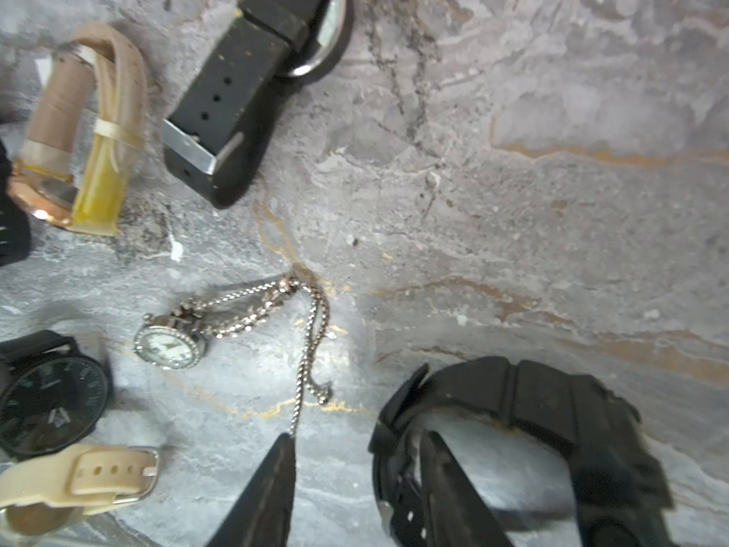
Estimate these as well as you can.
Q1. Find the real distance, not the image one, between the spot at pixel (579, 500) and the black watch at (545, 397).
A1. Approximately 2.3 centimeters.

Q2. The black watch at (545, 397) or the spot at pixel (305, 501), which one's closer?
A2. The black watch at (545, 397).

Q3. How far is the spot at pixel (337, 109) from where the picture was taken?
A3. Approximately 11.6 centimeters.

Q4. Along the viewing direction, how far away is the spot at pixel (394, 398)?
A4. Approximately 10.9 centimeters.

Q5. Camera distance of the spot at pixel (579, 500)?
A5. Approximately 7.9 centimeters.

